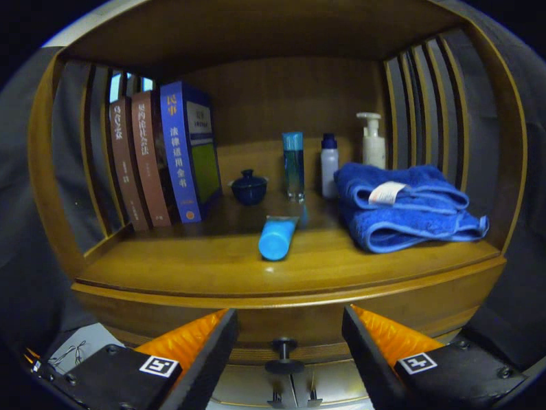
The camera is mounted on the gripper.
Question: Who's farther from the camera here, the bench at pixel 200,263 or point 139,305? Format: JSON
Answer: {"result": "bench at pixel 200,263"}

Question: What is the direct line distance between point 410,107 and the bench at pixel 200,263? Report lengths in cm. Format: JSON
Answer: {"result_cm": 45.6}

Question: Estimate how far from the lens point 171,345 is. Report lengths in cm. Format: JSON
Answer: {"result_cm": 8.2}

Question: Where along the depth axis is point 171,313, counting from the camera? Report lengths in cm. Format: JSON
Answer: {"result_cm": 16.0}

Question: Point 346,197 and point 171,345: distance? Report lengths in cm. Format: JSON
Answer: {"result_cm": 24.1}

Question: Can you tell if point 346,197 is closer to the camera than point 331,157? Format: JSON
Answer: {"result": true}

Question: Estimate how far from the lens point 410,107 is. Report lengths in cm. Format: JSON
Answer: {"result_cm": 33.3}

